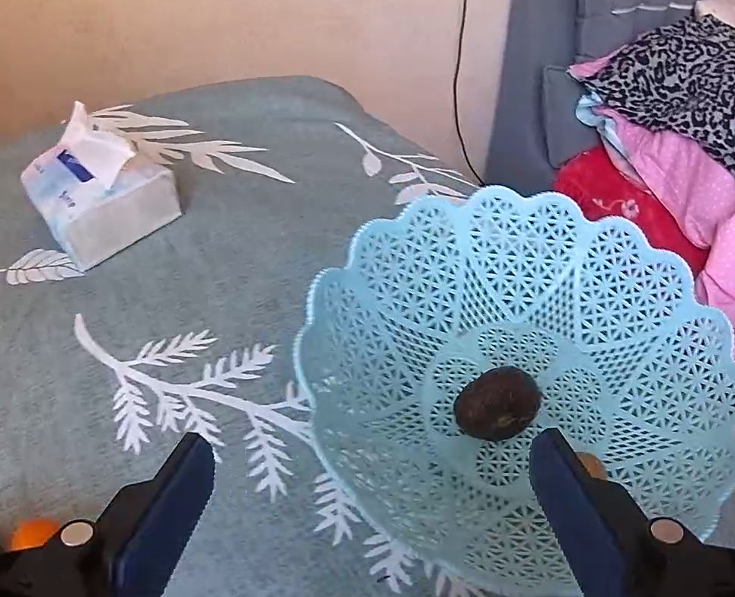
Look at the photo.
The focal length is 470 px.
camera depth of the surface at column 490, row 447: 21.5 cm
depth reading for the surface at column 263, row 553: 17.4 cm
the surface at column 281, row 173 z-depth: 38.4 cm
